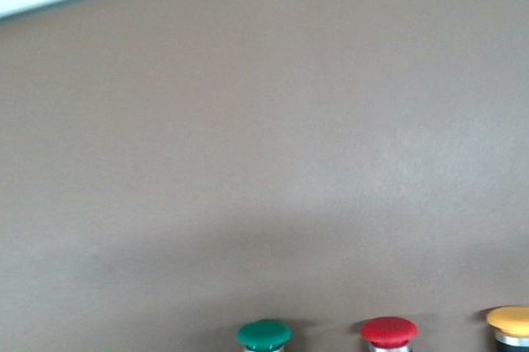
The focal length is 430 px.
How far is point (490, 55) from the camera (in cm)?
30.0
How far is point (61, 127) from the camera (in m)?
0.34
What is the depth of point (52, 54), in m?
0.34
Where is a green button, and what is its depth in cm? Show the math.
Location: (264, 335)
Edges: (237, 335), (290, 335)
Span in pixels = 290 - 237 = 53 px
True span ≈ 3.7 cm
Distance from the camera = focal length * true span / span in pixels = 430 * 3.7 / 53 = 30.0 cm
